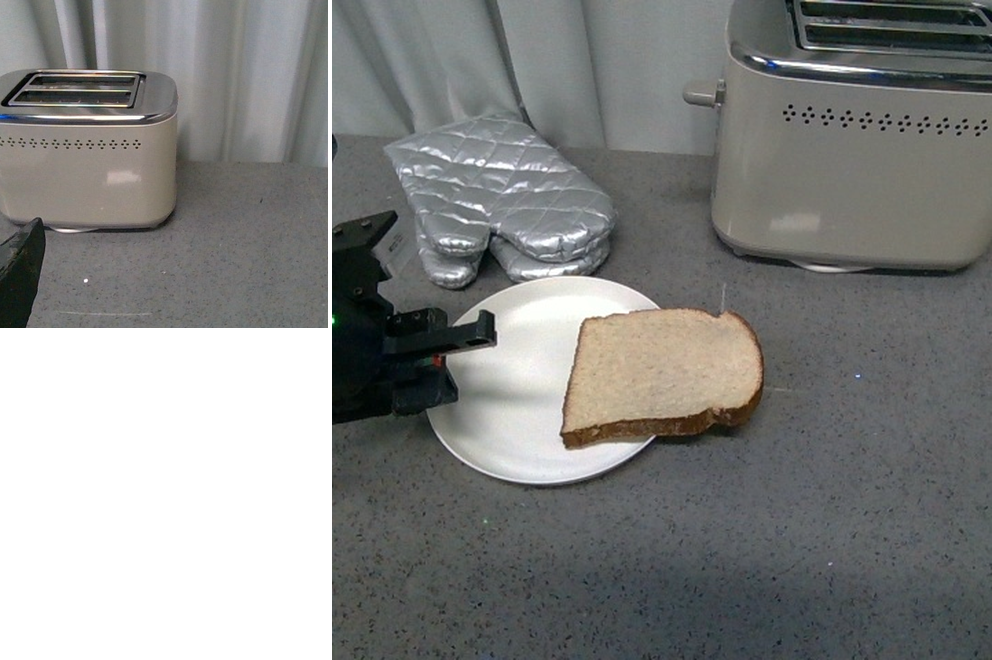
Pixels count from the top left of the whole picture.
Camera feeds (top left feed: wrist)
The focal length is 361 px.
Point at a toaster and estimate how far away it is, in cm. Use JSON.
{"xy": [78, 153], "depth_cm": 42.2}
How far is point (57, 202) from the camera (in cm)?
46.4
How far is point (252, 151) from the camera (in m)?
0.671
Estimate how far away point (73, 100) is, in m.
0.436
